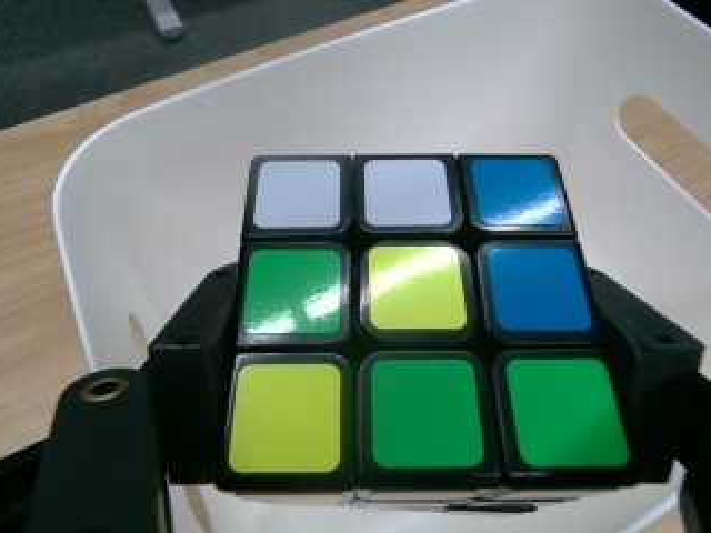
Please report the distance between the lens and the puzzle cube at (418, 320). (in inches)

Around 3.1 inches

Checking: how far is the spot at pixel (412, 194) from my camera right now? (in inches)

Around 3.6 inches

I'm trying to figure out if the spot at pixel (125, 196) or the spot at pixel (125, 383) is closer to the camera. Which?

The spot at pixel (125, 383)

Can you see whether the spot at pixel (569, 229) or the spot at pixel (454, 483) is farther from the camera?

The spot at pixel (569, 229)

